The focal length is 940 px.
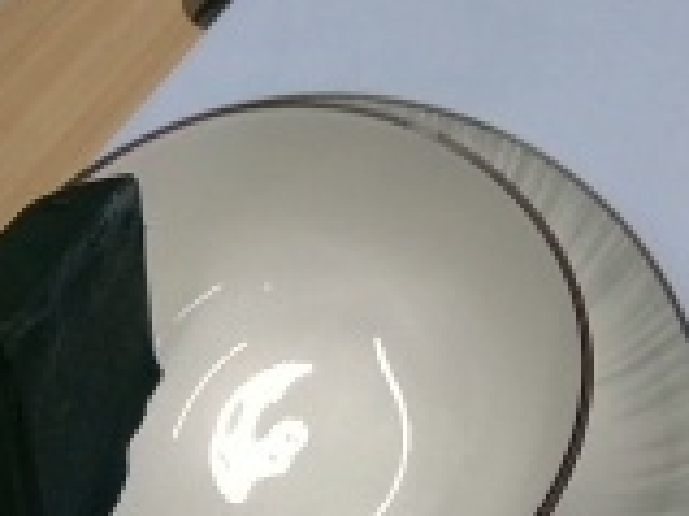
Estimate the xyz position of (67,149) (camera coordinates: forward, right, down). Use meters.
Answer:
(0.331, -0.096, -0.037)

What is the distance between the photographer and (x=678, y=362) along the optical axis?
212 mm

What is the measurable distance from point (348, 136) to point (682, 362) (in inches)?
4.01

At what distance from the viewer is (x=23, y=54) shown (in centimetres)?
35.7

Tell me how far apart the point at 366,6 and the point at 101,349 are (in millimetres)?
251

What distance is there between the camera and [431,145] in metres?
0.246

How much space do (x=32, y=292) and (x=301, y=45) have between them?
24.7 centimetres

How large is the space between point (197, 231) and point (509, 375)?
0.091 metres

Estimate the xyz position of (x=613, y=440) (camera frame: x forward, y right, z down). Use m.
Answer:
(0.218, 0.063, 0.043)

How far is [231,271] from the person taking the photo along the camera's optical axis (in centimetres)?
25.8

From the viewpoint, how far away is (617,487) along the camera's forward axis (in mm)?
210

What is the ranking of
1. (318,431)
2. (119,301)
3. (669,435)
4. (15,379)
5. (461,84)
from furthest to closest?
(461,84), (318,431), (669,435), (119,301), (15,379)

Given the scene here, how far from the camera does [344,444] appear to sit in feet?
0.782

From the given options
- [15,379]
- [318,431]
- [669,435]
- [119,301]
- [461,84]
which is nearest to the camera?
[15,379]

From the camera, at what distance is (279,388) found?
247mm

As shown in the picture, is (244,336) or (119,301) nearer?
(119,301)

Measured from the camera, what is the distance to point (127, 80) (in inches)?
13.62

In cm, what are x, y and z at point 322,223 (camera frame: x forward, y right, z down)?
(26.1, -0.6, -0.9)

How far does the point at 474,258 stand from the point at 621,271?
40 mm

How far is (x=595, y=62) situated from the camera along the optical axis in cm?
30.1

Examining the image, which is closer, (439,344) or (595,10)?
(439,344)

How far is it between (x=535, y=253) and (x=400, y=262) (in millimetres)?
39
